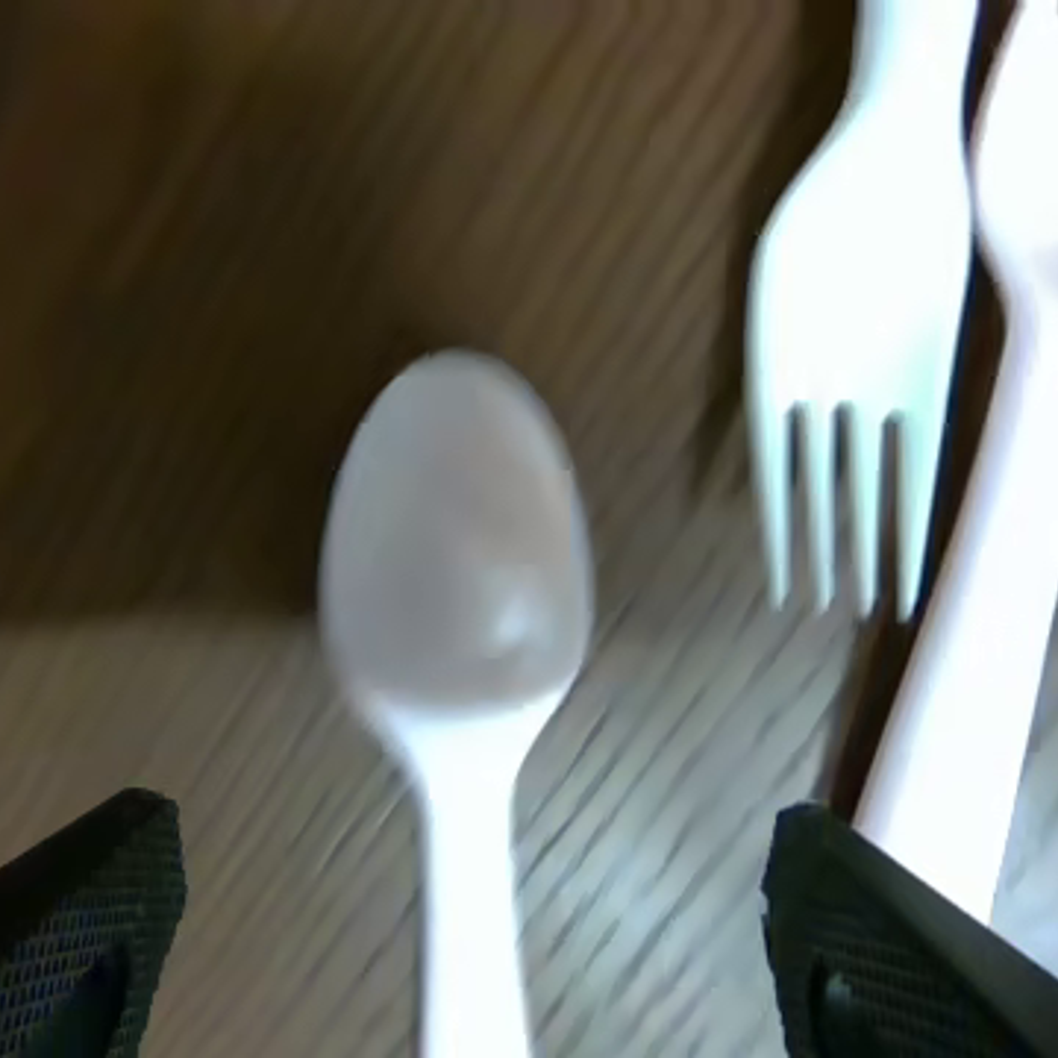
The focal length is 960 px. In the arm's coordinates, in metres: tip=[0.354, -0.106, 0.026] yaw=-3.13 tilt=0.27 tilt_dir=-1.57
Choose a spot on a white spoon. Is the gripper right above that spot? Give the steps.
White spoon: at (456, 574)
Where the gripper would land: (466, 743)
Gap right in the picture ≈ -0.002 m
Gap up in the picture ≈ 0.023 m
Picture right, in the arm's axes = (cos(yaw), sin(yaw)) = (cos(-3.13), sin(-3.13)) = (-1.000, -0.012)
Picture up, in the arm's axes = (-sin(yaw), cos(yaw)) = (0.012, -1.000)
Move = gap right × picture right + gap up × picture up = -0.002 × (-1.000, -0.012) + 0.023 × (0.012, -1.000) = (0.002, -0.023) m
New position = tip + move = (0.354, -0.106) + (0.002, -0.023) = (0.356, -0.129) m
Distance to move = √(0.002² + (-0.023)²) = 0.023 m
Lined up (within 0.02 m)? 0.023 ≥ 0.02, so no
